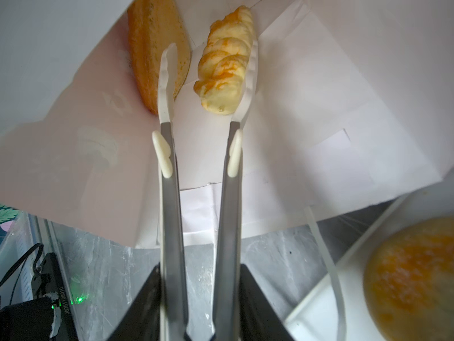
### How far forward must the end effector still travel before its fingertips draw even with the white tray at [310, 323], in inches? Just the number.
0.6

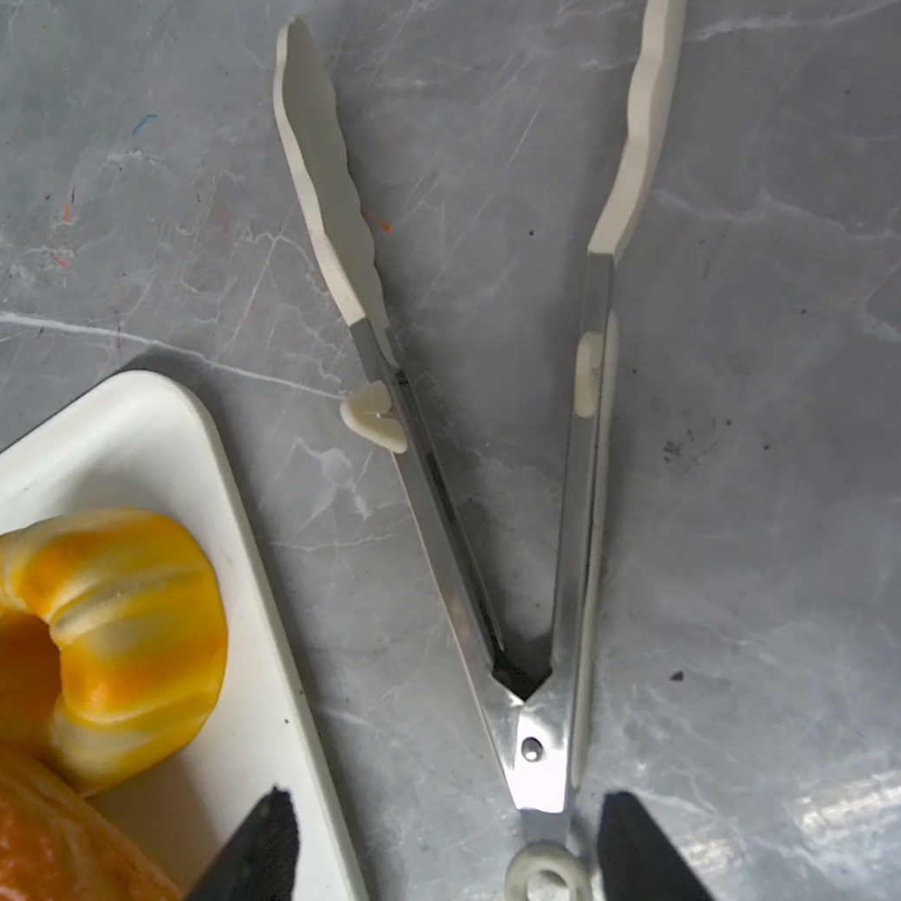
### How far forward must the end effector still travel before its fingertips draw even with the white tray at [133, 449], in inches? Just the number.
5.8

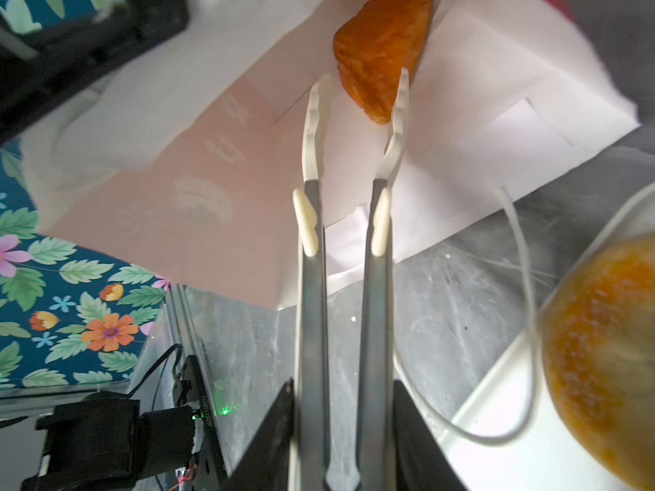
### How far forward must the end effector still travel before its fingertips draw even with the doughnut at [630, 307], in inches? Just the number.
0.7

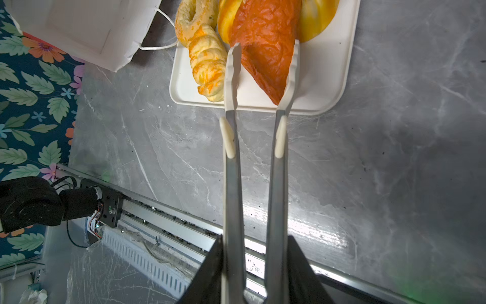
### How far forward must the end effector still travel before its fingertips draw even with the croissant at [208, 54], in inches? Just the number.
8.4

